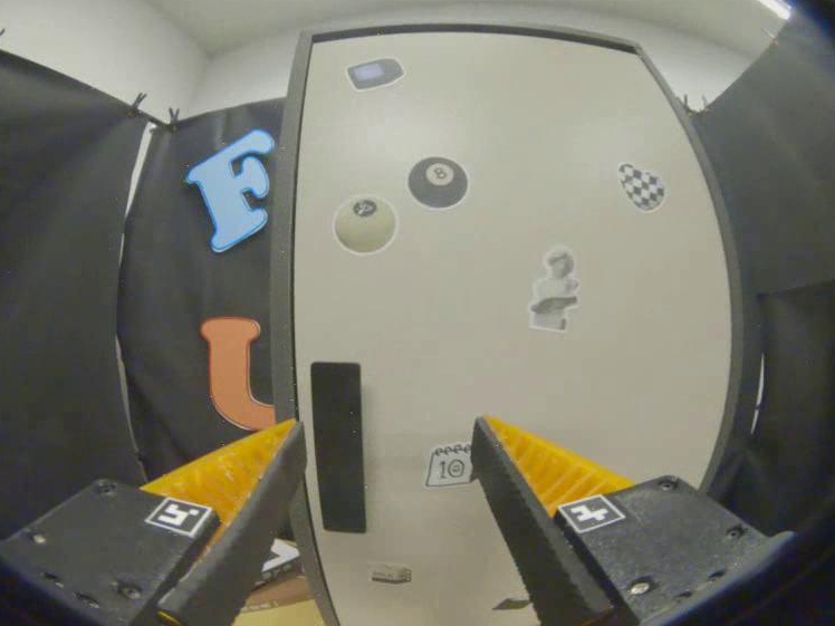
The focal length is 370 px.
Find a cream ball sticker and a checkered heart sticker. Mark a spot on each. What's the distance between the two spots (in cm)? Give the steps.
Cream ball sticker: pixel (365, 223), depth: about 24.3 cm
Checkered heart sticker: pixel (641, 188), depth: about 21.8 cm
Gap across the image: about 21.5 cm
Depth gap = 24.3 - 21.8 = 2.5 cm
Distance = sqrt(gap across the image^2 + depth gap^2) = sqrt(21.5^2 + 2.5^2) = 21.6 cm
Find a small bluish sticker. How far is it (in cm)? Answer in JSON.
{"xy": [374, 74], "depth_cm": 26.4}
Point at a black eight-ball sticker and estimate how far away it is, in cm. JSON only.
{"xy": [438, 182], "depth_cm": 24.1}
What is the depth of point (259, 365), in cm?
79.3
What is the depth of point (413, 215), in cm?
24.0
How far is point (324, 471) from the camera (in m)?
0.209
